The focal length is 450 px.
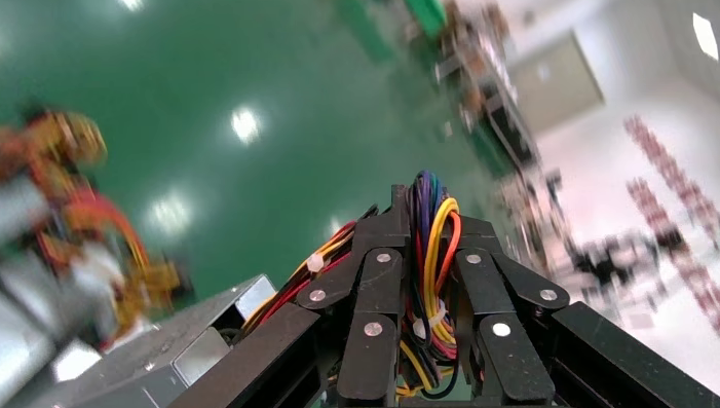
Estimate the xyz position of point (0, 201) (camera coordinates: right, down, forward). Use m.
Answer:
(-0.275, -0.002, 0.360)

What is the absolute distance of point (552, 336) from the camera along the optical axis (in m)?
0.094

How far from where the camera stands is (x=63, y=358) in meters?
0.354

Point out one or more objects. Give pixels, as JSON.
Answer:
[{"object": "power supply", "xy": [146, 357]}]

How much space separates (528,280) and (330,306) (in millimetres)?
48

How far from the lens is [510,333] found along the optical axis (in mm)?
86

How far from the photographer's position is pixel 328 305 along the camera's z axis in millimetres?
98

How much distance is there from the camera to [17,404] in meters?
0.322

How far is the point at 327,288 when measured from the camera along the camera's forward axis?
4.09 inches

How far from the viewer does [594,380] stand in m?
0.085

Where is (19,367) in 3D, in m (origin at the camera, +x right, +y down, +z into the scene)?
(-0.237, 0.114, 0.329)

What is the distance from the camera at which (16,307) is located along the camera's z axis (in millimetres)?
342
